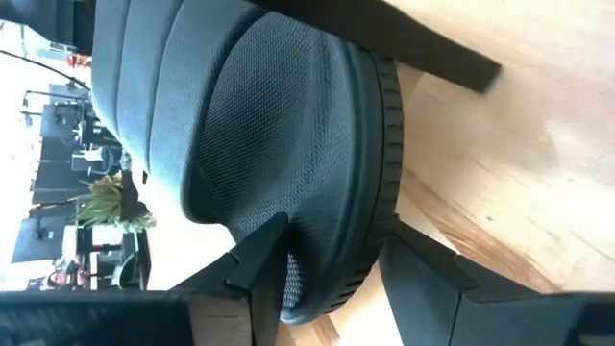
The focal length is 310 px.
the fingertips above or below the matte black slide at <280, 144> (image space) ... below
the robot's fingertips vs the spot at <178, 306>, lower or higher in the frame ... higher
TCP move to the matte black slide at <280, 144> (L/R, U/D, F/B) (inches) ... left 0.8, up 1.2, forward 0.2
